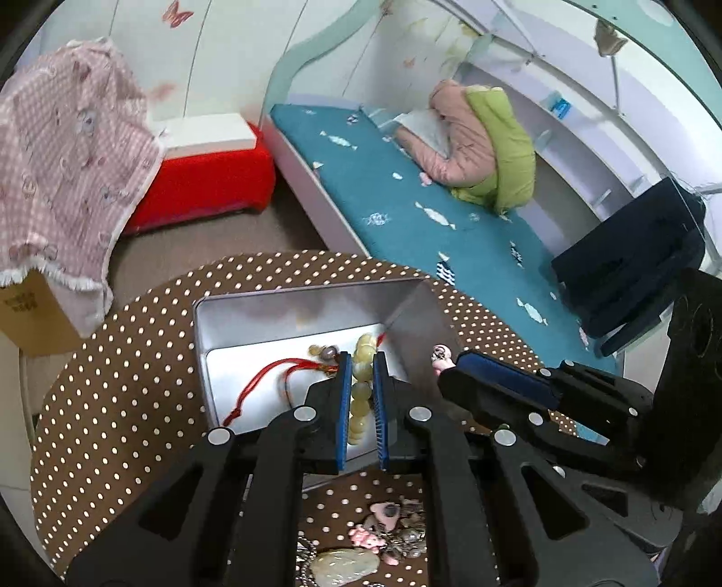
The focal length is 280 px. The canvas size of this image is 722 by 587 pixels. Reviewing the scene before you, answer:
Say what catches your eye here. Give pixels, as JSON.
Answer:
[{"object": "pale yellow bead bracelet", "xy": [361, 384]}]

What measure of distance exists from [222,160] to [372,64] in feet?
3.07

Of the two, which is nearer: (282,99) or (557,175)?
(282,99)

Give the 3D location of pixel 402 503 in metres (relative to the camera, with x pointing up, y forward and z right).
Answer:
(-0.143, 0.145, 0.028)

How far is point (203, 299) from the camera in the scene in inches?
4.49

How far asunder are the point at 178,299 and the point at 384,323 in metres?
0.16

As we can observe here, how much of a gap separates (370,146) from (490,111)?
58.0cm

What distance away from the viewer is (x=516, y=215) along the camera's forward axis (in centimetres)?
138.0

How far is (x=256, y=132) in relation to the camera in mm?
1047

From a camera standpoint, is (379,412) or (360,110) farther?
(360,110)

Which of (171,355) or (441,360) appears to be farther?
(171,355)

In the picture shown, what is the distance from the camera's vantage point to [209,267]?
19.7cm

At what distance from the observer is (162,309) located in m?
0.16

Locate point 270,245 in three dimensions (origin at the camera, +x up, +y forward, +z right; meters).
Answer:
(0.194, 1.139, -0.388)

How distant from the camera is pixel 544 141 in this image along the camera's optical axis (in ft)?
3.55

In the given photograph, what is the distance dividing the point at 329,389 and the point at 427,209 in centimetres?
96.4

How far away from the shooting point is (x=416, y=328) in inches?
7.70

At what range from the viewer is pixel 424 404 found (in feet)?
0.28
